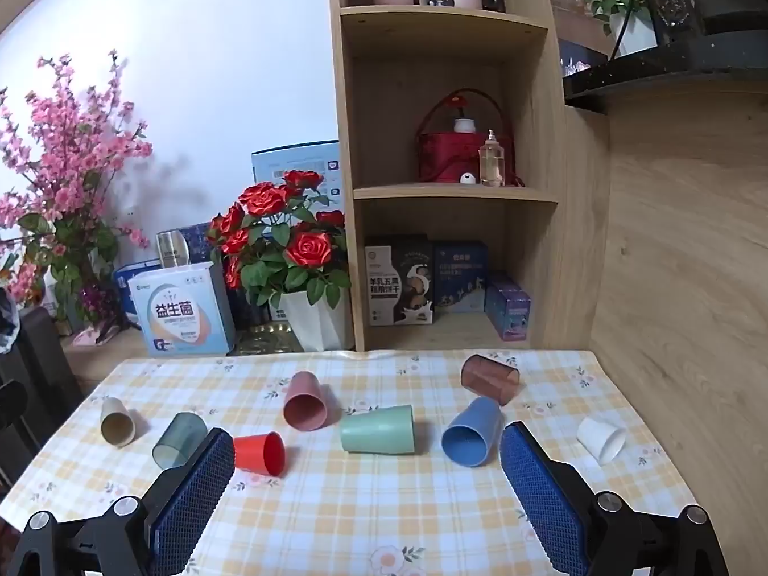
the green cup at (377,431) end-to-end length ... 104 millimeters
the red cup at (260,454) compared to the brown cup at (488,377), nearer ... the red cup
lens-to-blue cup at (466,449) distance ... 493 millimeters
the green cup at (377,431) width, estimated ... 62 millimeters
